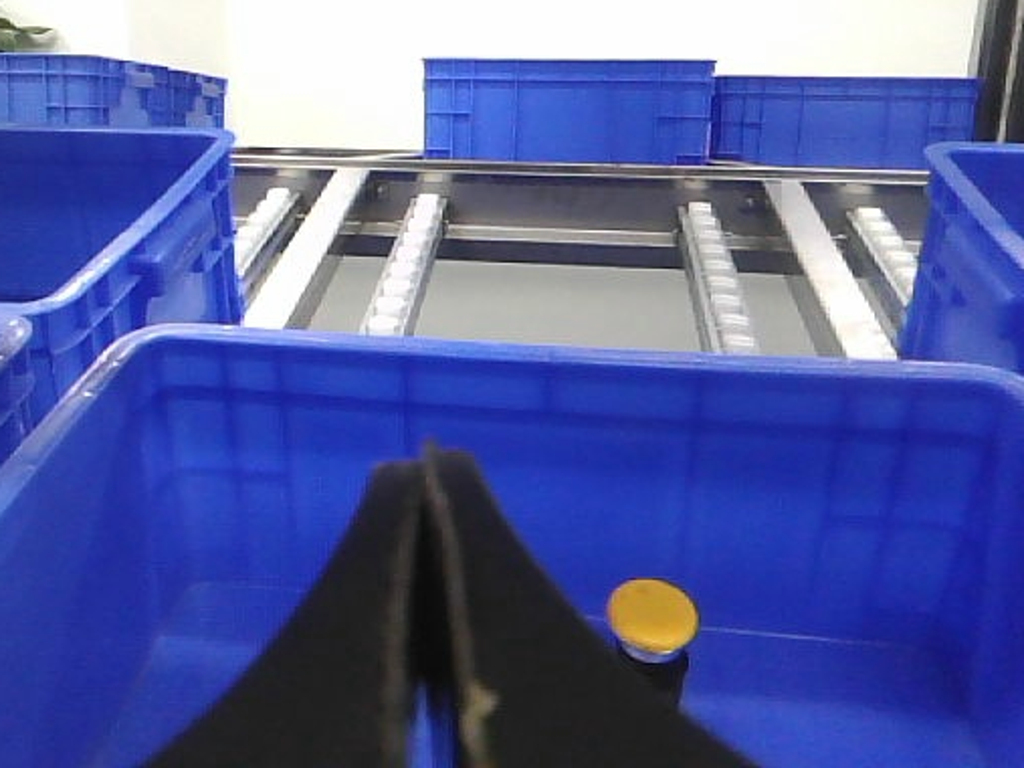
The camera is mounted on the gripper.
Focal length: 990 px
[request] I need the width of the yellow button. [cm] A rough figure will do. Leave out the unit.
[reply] 4
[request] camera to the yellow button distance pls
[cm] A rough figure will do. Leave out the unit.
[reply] 44
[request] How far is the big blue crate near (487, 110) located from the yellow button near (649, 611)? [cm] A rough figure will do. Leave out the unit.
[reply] 115
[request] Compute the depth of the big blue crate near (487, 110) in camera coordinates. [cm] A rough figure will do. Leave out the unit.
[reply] 152
